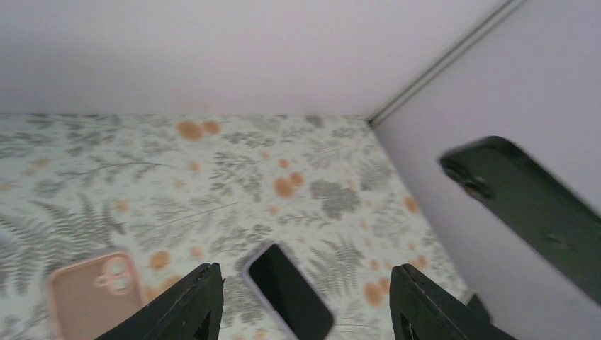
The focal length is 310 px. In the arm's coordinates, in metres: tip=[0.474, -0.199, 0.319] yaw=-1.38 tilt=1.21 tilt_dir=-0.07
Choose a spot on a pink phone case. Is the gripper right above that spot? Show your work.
Pink phone case: at (94, 287)
Going straight down, the gripper lands: below the picture
Gap right in the picture ≈ -0.059 m
Gap up in the picture ≈ 0.070 m
Picture right, in the arm's axes = (cos(yaw), sin(yaw)) = (cos(-1.38), sin(-1.38)) = (0.190, -0.982)
Picture up, in the arm's axes = (-sin(yaw), cos(yaw)) = (0.982, 0.190)
Move = gap right × picture right + gap up × picture up = -0.059 × (0.190, -0.982) + 0.070 × (0.982, 0.190) = (0.058, 0.071) m
New position = tip + move = (0.474, -0.199) + (0.058, 0.071) = (0.532, -0.128) m
Length of the move = √(0.058² + 0.071²) = 0.092 m
Lined up (within 0.02 m)? 0.092 ≥ 0.02, so no
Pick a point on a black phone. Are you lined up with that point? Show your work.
Black phone: at (282, 288)
Going straight down, the gripper lands: below the picture
Gap right in the picture ≈ 0.159 m
Gap up in the picture ≈ 0.109 m
Picture right, in the arm's axes = (cos(yaw), sin(yaw)) = (cos(-1.38), sin(-1.38)) = (0.190, -0.982)
Picture up, in the arm's axes = (-sin(yaw), cos(yaw)) = (0.982, 0.190)
Move = gap right × picture right + gap up × picture up = 0.159 × (0.190, -0.982) + 0.109 × (0.982, 0.190) = (0.137, -0.135) m
New position = tip + move = (0.474, -0.199) + (0.137, -0.135) = (0.611, -0.334) m
Length of the move = √(0.137² + (-0.135)²) = 0.192 m
Lined up (within 0.02 m)? 0.192 ≥ 0.02, so no
